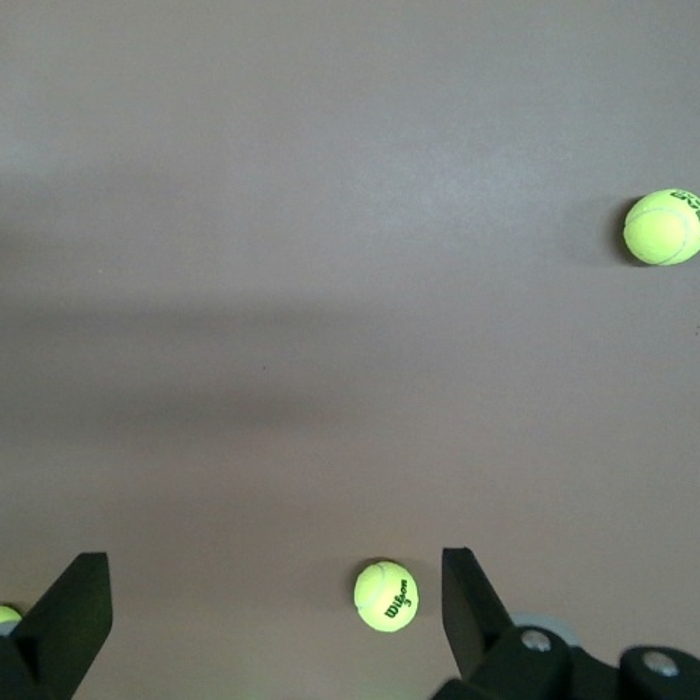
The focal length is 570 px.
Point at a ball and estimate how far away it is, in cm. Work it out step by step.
Pixel: (668, 225)
Edges: (667, 190), (667, 264)
Size in pixels = 264 - 190 = 74 px
Real size ~ 6.4 cm
Distance = focal length * real size / size in pixels = 570 * 6.4 / 74 = 49.3 cm
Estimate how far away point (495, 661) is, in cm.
10.2
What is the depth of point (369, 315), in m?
0.58
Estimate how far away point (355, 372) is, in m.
0.59
